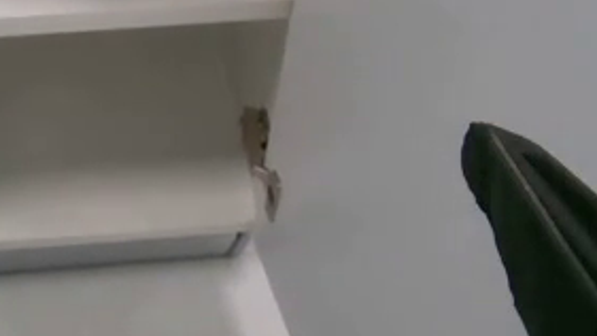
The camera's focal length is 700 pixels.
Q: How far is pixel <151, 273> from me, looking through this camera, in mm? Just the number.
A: 760
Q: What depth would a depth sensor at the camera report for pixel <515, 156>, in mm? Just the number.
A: 121
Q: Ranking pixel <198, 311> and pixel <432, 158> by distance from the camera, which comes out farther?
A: pixel <198, 311>
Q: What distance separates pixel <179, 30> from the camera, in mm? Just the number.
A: 782
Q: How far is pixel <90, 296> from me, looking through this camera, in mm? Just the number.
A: 734
